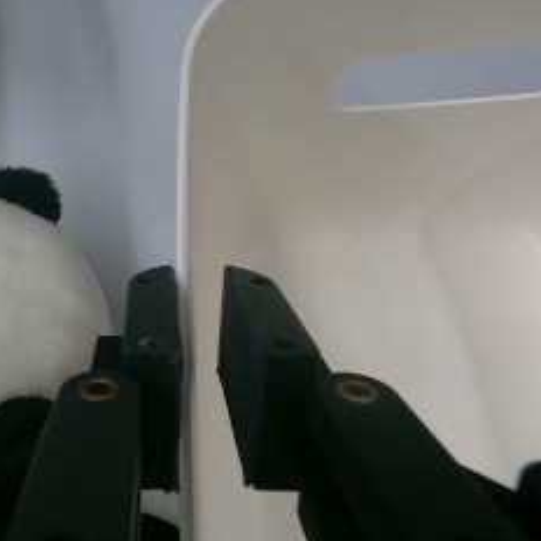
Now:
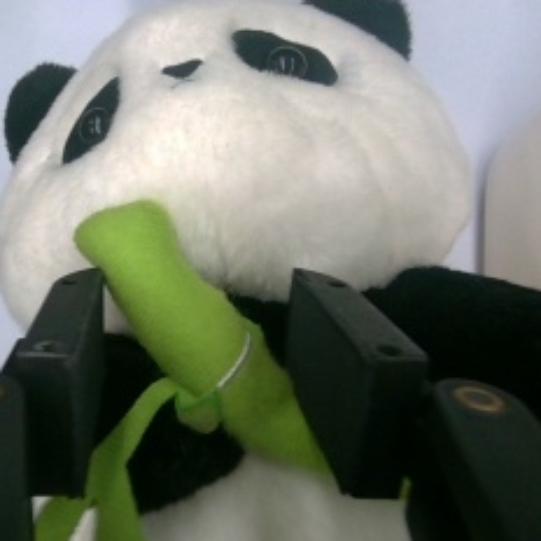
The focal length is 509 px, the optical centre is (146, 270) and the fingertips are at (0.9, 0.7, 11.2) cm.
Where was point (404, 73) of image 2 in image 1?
[8, 242]
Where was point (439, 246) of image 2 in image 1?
[31, 375]
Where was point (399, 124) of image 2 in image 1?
out of view
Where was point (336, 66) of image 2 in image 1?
out of view
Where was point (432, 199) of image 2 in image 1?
[2, 347]
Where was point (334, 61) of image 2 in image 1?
out of view
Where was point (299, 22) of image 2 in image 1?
out of view
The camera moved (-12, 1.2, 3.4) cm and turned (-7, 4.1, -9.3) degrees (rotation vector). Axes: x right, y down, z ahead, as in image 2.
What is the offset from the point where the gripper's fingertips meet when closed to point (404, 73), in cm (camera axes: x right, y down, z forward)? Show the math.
Match in image 1: (8, 242)
Lens distortion: small
Without the rotation = (8, 242) rotated by (7, -4.1, 9.3) degrees = (-23, 152)
Shift in x = -23 - 404 = -427 px
Pixels from centre = -23 - 146 = -169 px
Depth = (focal length × move right - pixels from centre × move ahead) / shift = (509 × (-12) - (-169) × 3.4) / (-427) = (-6108 - (-574.6)) / (-427) = -5533.4 / (-427) = 13.0 cm
Right of the camera = (x - centre x) × depth / focal length = (404 - 146) × 13.0 / 509 = 6.6 cm
Down from the camera = (y - centre y) × depth / focal length = (73 - 270) × 13.0 / 509 = -5.0 cm
Offset = (right, down, depth) - fingertips = (6.6, -5.0, 13.0) - (0.9, 0.7, 11.2) = (5.7, -5.7, 1.8) cm
Would closing now pinch that exact spot? no
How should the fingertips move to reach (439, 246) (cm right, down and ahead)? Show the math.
Match in image 1: (31, 375)
Lens distortion: small
Without the rotation = (31, 375) rotated by (7, -4.1, 9.3) degrees = (-16, 290)
Shift in x = -16 - 439 = -455 px
Pixels from centre = -16 - 146 = -162 px
Depth = (focal length × move right - pixels from centre × move ahead) / shift = (509 × (-12) - (-162) × 3.4) / (-455) = (-6108 - (-550.8)) / (-455) = -5557.2 / (-455) = 12.2 cm
Right of the camera = (x - centre x) × depth / focal length = (439 - 146) × 12.2 / 509 = 7.0 cm
Down from the camera = (y - centre y) × depth / focal length = (246 - 270) × 12.2 / 509 = -0.6 cm
Offset = (right, down, depth) - fingertips = (7.0, -0.6, 12.2) - (0.9, 0.7, 11.2) = (6.1, -1.3, 1.0) cm
Would closing now pinch that exact spot? no
